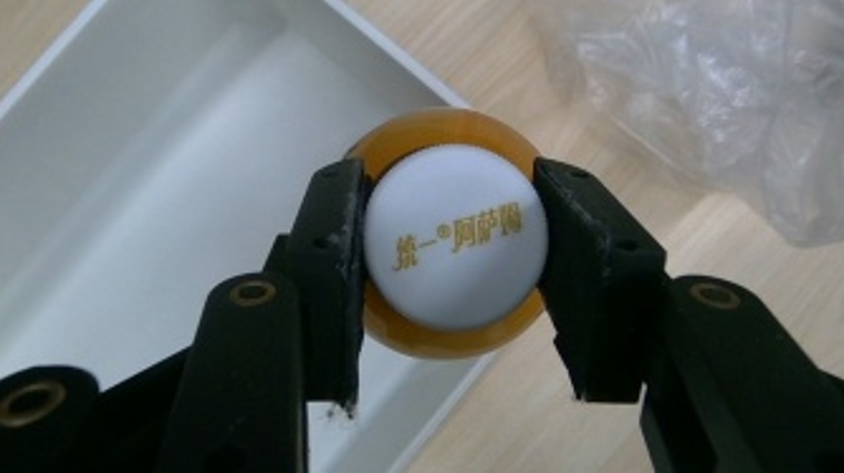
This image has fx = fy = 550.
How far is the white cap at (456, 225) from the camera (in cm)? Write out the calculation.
True size ≈ 3.1 cm
Edges: (456, 145), (456, 330)
Size in the image = 330 − 145 = 185 px
Depth = focal length × true size / size in the image = 550 × 3.1 / 185 = 9.2 cm
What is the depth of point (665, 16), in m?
0.23
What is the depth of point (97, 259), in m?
0.28
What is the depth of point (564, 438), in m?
0.27
